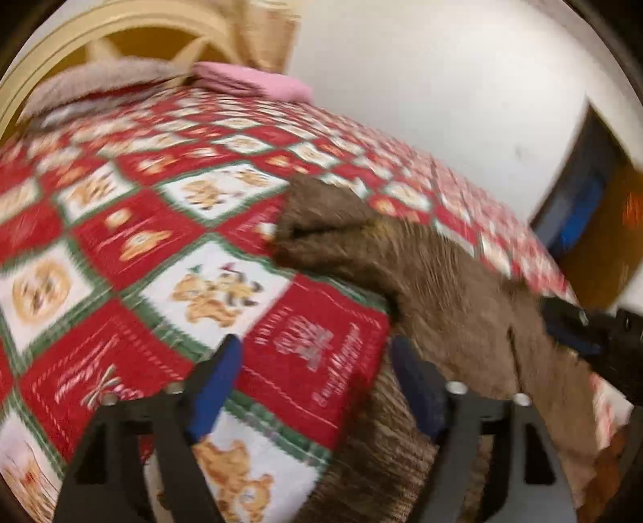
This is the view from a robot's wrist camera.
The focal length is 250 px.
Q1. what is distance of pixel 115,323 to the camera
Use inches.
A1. about 3.9 inches

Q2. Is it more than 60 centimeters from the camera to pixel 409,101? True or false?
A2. true

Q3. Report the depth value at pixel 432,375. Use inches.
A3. about 3.3 inches

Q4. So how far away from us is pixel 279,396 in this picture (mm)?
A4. about 109 millimeters

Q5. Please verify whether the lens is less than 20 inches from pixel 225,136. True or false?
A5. true

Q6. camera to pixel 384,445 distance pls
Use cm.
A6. about 9.8 centimeters

